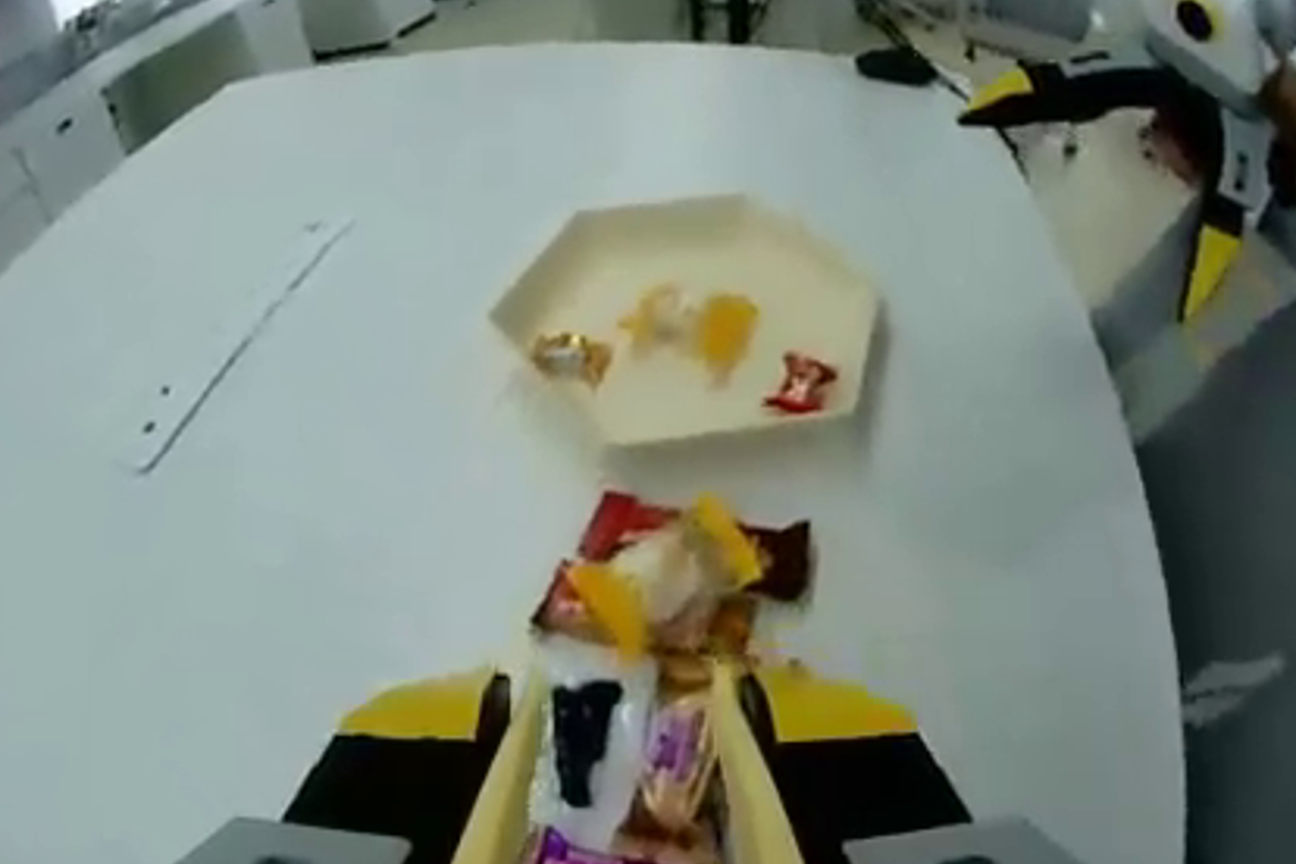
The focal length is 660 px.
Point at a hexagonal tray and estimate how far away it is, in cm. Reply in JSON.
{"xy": [715, 245], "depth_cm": 43.0}
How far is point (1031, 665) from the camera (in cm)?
22.7
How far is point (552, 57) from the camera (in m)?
0.779
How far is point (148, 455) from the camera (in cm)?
35.1
